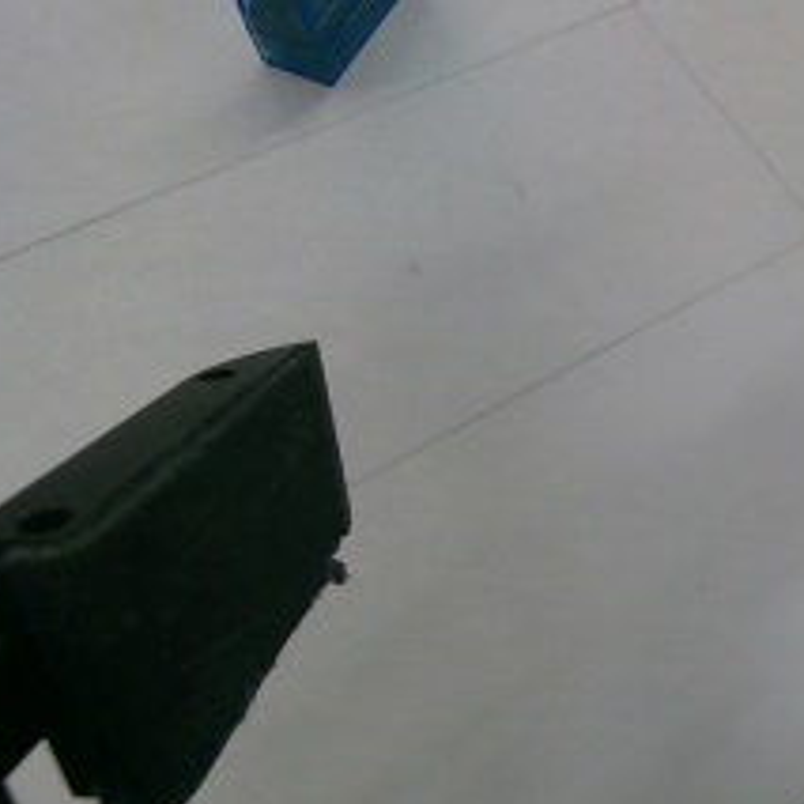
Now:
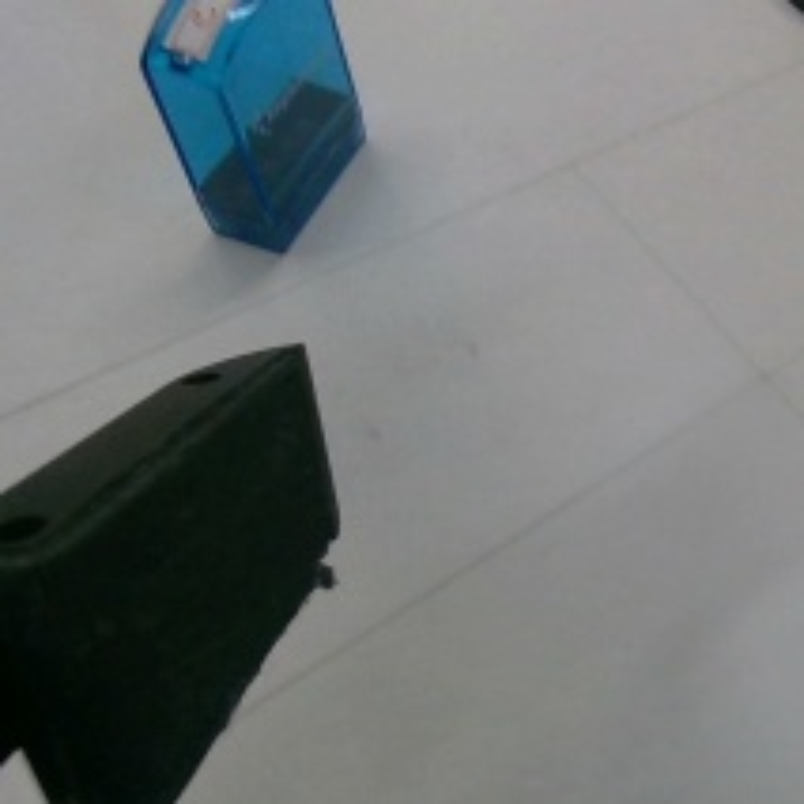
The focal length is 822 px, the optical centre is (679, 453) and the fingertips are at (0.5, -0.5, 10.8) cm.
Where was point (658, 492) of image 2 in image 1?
[702, 341]
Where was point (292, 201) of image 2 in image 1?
[342, 30]
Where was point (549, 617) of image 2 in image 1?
[582, 458]
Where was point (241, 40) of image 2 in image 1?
out of view
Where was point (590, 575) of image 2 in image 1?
[627, 419]
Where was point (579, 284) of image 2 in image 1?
[632, 128]
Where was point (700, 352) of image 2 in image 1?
[755, 203]
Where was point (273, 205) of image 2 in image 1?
[322, 32]
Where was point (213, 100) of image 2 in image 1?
out of view
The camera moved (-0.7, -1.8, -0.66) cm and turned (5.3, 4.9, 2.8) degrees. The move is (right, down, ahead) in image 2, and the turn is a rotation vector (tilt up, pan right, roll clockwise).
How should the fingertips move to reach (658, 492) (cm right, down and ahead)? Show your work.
Match in image 1: (702, 341)
Lens distortion: small
With the camera's turn undone = (702, 341) rotated by (-5.3, -4.9, -2.8) degrees = (628, 418)
Parallax in y = 418 - 492 = -74 px
Pixels from centre = 418 - 453 = -35 px
Depth = (focal length * move down - pixels from centre * move ahead) / parallax = (822 * (-1.8) - (-35) * (-0.66)) / (-74) = (-1479.6 - 23.1) / (-74) = -1502.7 / (-74) = 20.3 cm
Right of the camera = (x - centre x) * depth / focal length = (658 - 679) * 20.3 / 822 = -0.5 cm
Down from the camera = (y - centre y) * depth / focal length = (492 - 453) * 20.3 / 822 = 1.0 cm
Offset = (right, down, depth) - fingertips = (-0.5, 1.0, 20.3) - (0.5, -0.5, 10.8) = (-1.0, 1.5, 9.5) cm
Is that point where the fingertips would close? no
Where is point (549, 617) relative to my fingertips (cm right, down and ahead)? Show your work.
Match in image 1: (582, 458)
Lens distortion: small
With the camera's turn undone = (582, 458) rotated by (-5.3, -4.9, -2.8) degrees = (511, 542)
Parallax in y = 542 - 617 = -75 px
Pixels from centre = 542 - 453 = 89 px
Depth = (focal length * move down - pixels from centre * move ahead) / parallax = (822 * (-1.8) - 89 * (-0.66)) / (-75) = (-1479.6 - (-58.74)) / (-75) = -1420.86 / (-75) = 18.9 cm
Right of the camera = (x - centre x) * depth / focal length = (549 - 679) * 18.9 / 822 = -3.0 cm
Down from the camera = (y - centre y) * depth / focal length = (617 - 453) * 18.9 / 822 = 3.8 cm
Offset = (right, down, depth) - fingertips = (-3.0, 3.8, 18.9) - (0.5, -0.5, 10.8) = (-3.5, 4.3, 8.1) cm
Is that point where the fingertips would close? no
